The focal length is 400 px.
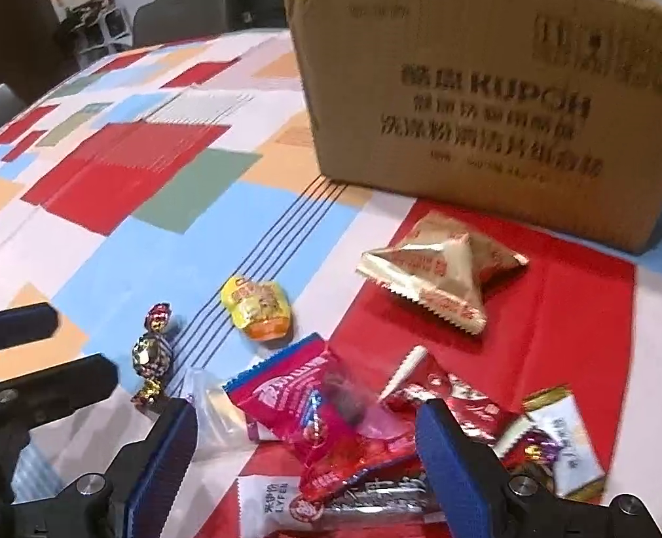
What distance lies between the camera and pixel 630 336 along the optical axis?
0.578ft

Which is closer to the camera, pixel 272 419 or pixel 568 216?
pixel 272 419

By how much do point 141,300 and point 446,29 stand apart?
24.2cm

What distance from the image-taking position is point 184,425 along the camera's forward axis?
0.099 metres

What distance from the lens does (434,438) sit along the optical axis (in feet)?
0.321

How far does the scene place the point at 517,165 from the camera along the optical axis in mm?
210

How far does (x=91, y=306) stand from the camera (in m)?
0.249

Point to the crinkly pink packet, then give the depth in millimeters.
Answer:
(320, 413), 148 millimeters

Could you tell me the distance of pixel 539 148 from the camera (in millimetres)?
194

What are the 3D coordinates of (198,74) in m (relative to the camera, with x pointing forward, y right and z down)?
(0.547, -0.198, -0.302)

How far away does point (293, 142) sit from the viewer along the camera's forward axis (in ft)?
1.130

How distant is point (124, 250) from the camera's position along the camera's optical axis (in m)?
0.284

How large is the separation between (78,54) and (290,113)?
2239 mm

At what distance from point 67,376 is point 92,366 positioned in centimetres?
1.1

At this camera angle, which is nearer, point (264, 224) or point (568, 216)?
point (568, 216)

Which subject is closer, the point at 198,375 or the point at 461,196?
the point at 198,375

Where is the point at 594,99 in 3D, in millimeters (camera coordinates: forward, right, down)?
(157, 132, -86)

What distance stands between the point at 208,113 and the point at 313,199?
0.232 metres
